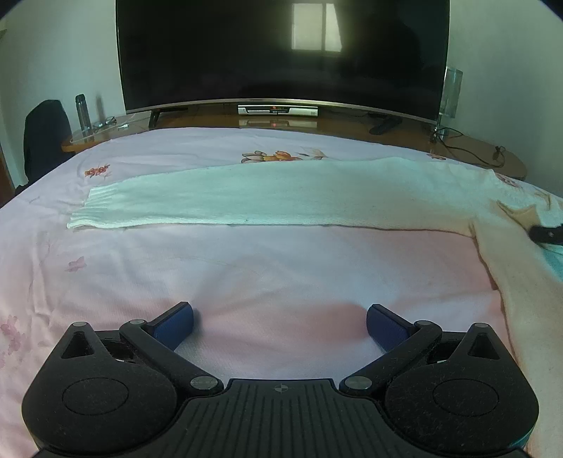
the large dark TV at (282, 53) camera range (centimeters)	67.0
depth reading for the wooden cabinet at (475, 148) (centimeters)	72.7
the set-top box at (278, 110) depth from viewpoint (centimeters)	80.4
